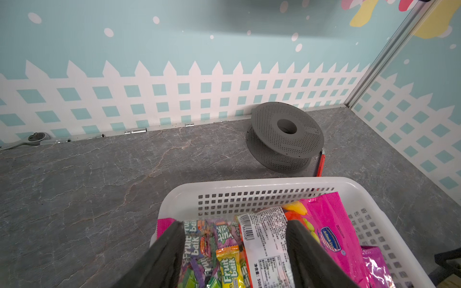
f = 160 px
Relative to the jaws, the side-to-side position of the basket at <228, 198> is 8 millimetres to the left.
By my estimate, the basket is 262 millimetres from the camera.
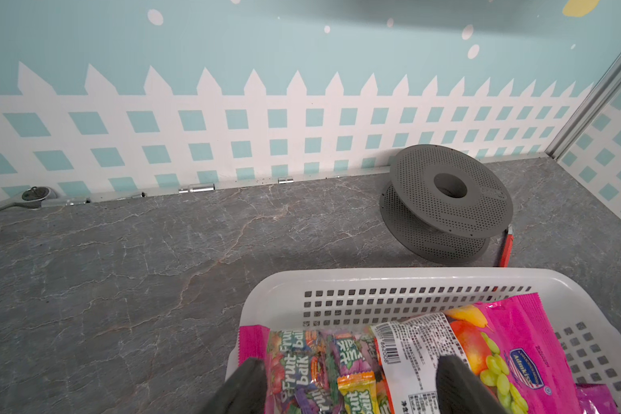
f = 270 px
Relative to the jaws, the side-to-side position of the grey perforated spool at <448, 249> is 162 millimetres to the right.
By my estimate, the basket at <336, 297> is 258 millimetres from the camera.
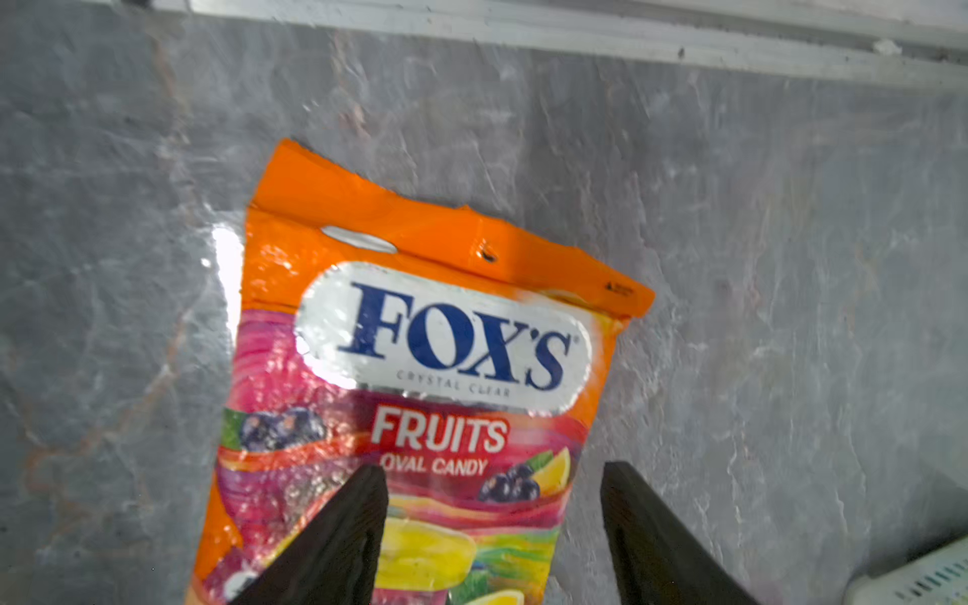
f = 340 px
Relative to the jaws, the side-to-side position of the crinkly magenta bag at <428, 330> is 19 millimetres to the left.
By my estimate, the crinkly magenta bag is 106 millimetres from the camera.
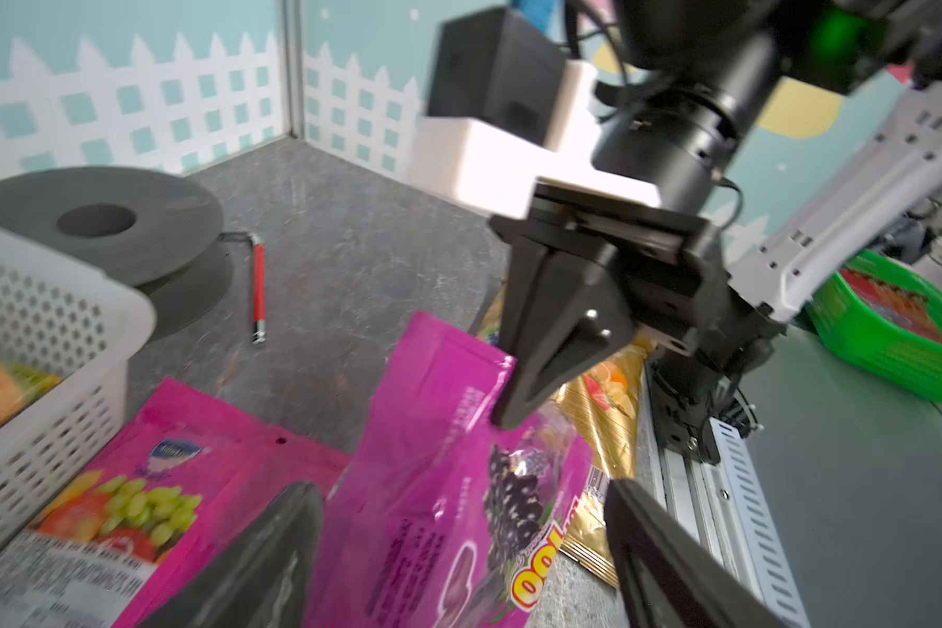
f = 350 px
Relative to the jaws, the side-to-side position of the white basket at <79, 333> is 279 millimetres to the left.
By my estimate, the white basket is 259 millimetres from the camera.
